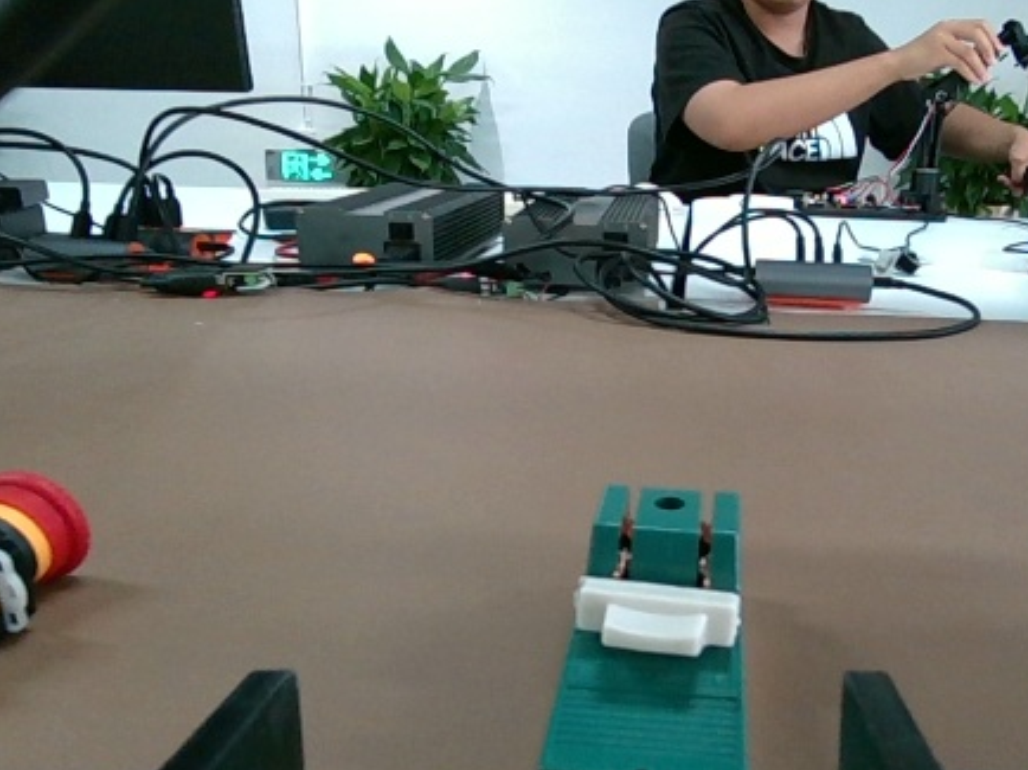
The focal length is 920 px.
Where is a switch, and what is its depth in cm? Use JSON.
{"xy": [647, 721], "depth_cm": 19.9}
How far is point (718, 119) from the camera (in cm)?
133.2
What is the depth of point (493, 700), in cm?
25.2
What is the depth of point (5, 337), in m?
0.570
